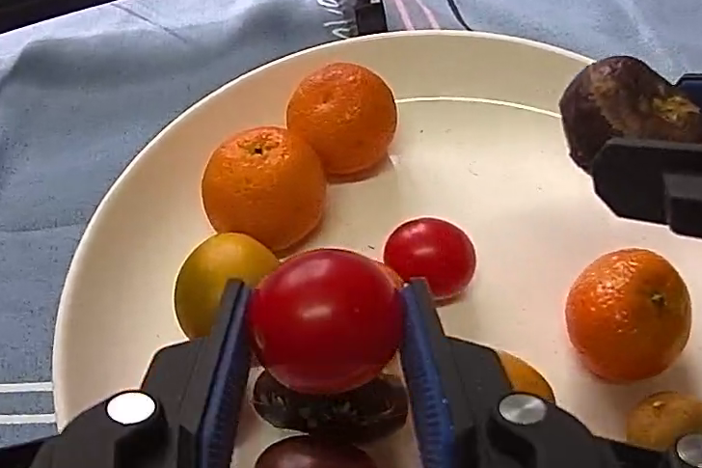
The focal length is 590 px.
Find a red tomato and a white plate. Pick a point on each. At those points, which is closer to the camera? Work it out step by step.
Red tomato: pixel (323, 319), depth: about 10.2 cm
White plate: pixel (478, 154), depth: about 24.3 cm
Depths: 10.2 < 24.3
Closer to the camera: red tomato
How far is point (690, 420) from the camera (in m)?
0.134
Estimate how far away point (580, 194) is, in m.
0.225
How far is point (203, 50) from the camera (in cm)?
33.0
